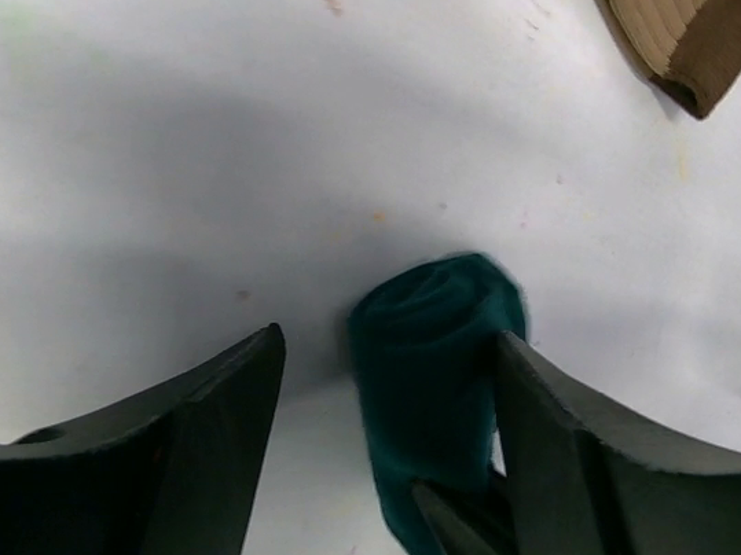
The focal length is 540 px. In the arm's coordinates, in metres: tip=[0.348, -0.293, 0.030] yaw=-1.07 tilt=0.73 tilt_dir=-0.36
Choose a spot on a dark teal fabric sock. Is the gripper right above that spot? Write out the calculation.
Dark teal fabric sock: at (424, 331)
Where the gripper would land: (383, 340)
Offset right in the picture ≈ 0.009 m
Offset up in the picture ≈ 0.003 m
Picture right, in the arm's axes = (cos(yaw), sin(yaw)) = (cos(-1.07), sin(-1.07)) = (0.480, -0.877)
Picture up, in the arm's axes = (-sin(yaw), cos(yaw)) = (0.877, 0.480)
Move = offset right · picture right + offset up · picture up = 0.009 · (0.480, -0.877) + 0.003 · (0.877, 0.480) = (0.007, -0.006) m
Goal = tip + move = (0.348, -0.293) + (0.007, -0.006) = (0.355, -0.299) m
Distance to move = √(0.007² + (-0.006)²) = 0.009 m
Lined up (within 0.02 m)? 0.009 < 0.02, so yes
